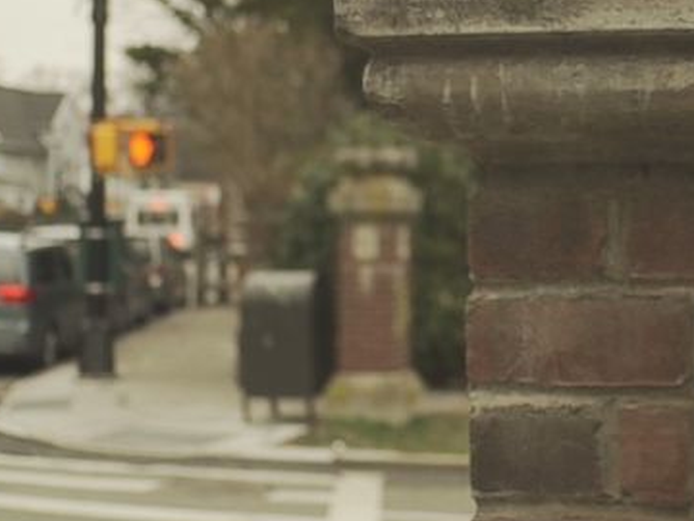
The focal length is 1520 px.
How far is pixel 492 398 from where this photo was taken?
177 centimetres

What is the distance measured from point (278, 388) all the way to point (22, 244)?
690 cm

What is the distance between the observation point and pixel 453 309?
17.3 m

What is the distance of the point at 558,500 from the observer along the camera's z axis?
1.76m

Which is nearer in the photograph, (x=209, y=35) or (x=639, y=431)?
(x=639, y=431)

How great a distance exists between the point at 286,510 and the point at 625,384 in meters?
9.67

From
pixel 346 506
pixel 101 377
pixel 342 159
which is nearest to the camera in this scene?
pixel 346 506

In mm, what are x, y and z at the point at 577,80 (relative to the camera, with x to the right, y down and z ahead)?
(257, -201, 1672)

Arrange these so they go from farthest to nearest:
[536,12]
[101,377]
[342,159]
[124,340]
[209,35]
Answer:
[209,35], [124,340], [101,377], [342,159], [536,12]

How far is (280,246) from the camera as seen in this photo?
59.7ft

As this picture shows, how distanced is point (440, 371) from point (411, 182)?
7.34 ft

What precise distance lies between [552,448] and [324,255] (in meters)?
15.8

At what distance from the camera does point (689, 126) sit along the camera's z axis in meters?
1.67

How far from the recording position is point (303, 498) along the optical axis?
11750 millimetres

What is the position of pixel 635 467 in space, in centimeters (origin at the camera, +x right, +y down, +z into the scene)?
(33, 24, 173)

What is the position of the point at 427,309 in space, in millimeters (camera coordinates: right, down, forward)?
(921, 563, 17440)

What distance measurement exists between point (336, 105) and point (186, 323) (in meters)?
7.47

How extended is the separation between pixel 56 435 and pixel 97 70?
619 cm

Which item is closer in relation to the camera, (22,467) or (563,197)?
(563,197)

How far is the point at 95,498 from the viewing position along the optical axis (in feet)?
38.5

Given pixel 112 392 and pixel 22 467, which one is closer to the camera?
pixel 22 467

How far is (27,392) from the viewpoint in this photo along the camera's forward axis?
18281 mm

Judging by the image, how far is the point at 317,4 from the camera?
22.9 meters
